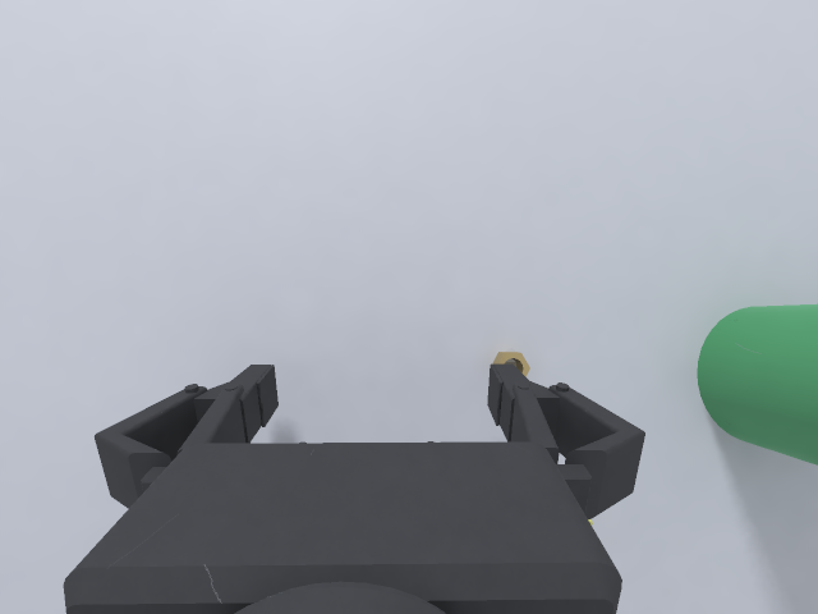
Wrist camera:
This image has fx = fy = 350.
What's the spacing between the jaw tips and the nut seen at (515, 358)?
around 0.071 metres
Are the gripper fingertips closer than 0.28 metres to the spot at pixel (684, 229)? Reply YES or NO.
YES
From the wrist camera view, is the spot at pixel (265, 178) on the gripper's left side? Reply YES or NO.
YES
Camera distance of the spot at pixel (265, 178)?
around 0.184 metres
How far above or below the gripper's pointing line is the spot at pixel (265, 178) in the wrist camera image?
0.093 metres up
Along the line the hand is pointing, how far ahead of the fingertips does the spot at pixel (569, 289) lie?
around 0.041 metres
